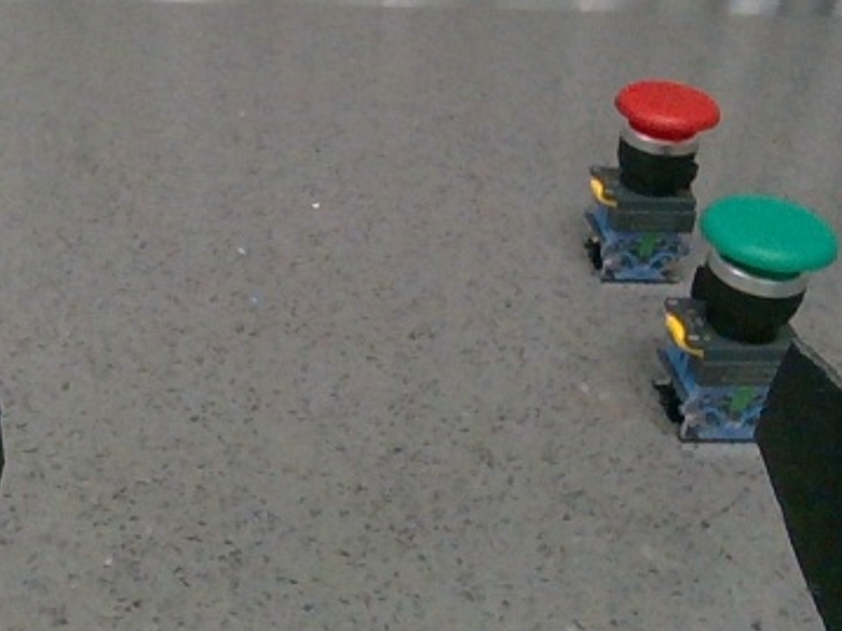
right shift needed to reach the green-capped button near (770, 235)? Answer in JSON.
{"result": true}
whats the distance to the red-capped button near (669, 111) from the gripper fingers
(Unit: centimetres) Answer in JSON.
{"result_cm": 28.7}
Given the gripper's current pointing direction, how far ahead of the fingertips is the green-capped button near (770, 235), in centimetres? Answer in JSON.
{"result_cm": 15.1}
